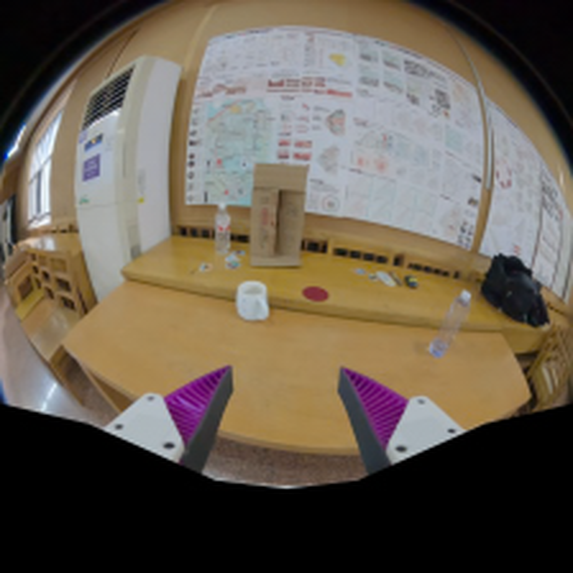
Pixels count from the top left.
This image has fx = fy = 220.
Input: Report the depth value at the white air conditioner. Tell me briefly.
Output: Close to 66.6 cm.
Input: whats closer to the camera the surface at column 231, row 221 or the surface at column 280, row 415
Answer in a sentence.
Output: The surface at column 280, row 415 sits closer.
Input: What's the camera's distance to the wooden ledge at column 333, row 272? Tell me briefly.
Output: Estimated at 92.7 cm.
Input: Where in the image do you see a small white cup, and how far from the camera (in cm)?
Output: column 251, row 300, 62.6 cm
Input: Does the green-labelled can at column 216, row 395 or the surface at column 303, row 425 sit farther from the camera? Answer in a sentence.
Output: I don't see any green-labelled can in this image.
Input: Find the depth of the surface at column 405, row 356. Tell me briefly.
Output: Roughly 58.7 cm.
